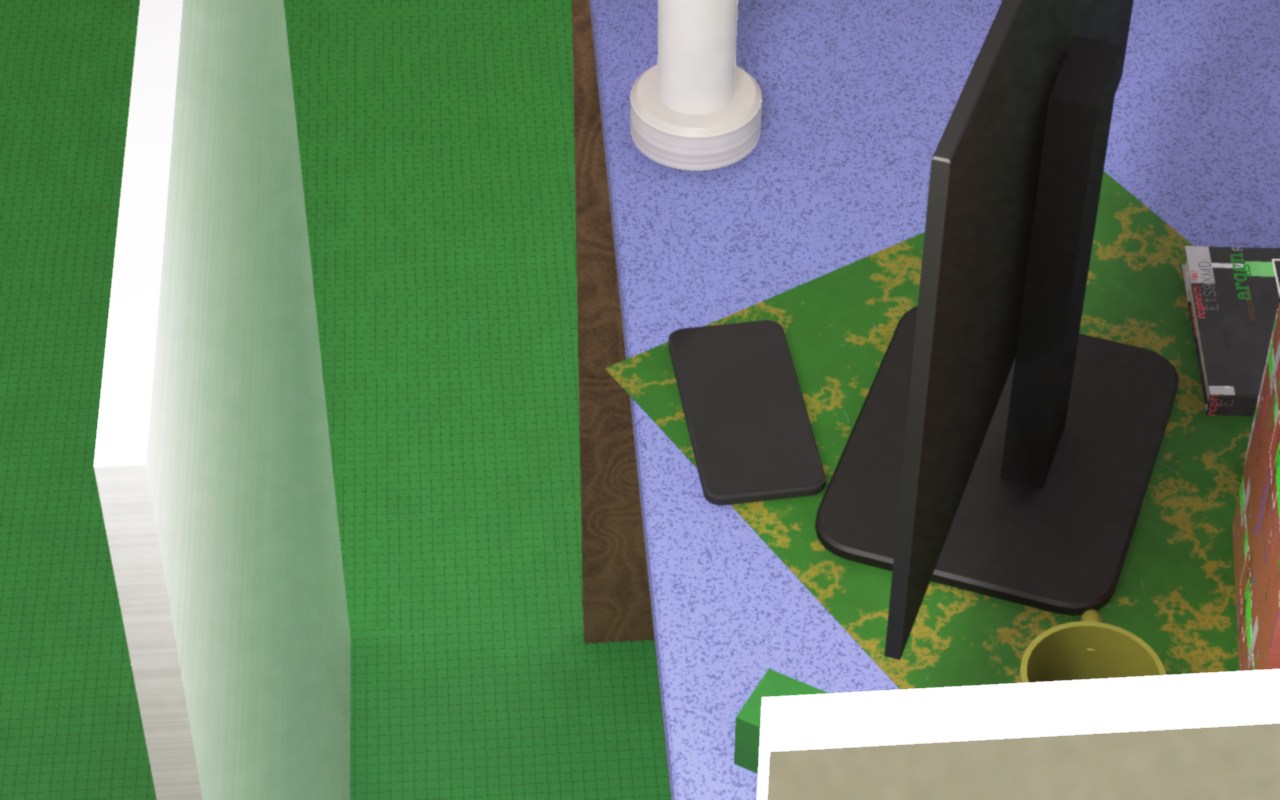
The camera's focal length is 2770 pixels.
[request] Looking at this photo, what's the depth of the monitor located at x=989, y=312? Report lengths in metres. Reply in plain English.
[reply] As far as I can tell, the monitor located at x=989, y=312 is 1.37 meters from the camera.
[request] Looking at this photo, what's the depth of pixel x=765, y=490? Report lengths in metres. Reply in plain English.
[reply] As far as I can tell, pixel x=765, y=490 is 1.56 meters from the camera.
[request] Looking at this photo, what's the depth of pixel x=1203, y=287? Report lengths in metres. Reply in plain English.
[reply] As far as I can tell, pixel x=1203, y=287 is 1.68 meters from the camera.
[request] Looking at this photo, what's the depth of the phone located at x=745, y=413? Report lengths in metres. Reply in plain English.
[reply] As far as I can tell, the phone located at x=745, y=413 is 1.61 meters from the camera.
